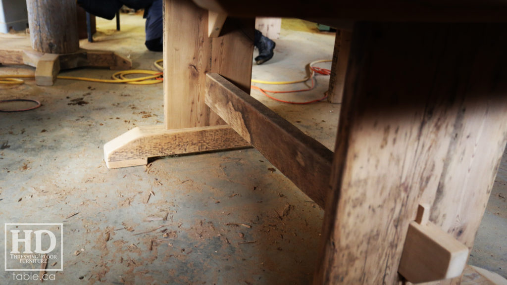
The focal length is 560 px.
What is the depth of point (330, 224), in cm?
180.1
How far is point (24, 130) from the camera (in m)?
3.134
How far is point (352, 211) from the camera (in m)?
1.789
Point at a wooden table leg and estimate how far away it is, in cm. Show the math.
Pixel: (339, 66)
Edges: (333, 103), (344, 29)
Size in pixels = sqrt((344 - 333)**2 + (103 - 29)**2) = 75 px
Actual size ~ 50.0 cm
Depth = focal length * actual size / size in pixels = 560 * 50.0 / 75 = 373.3 cm
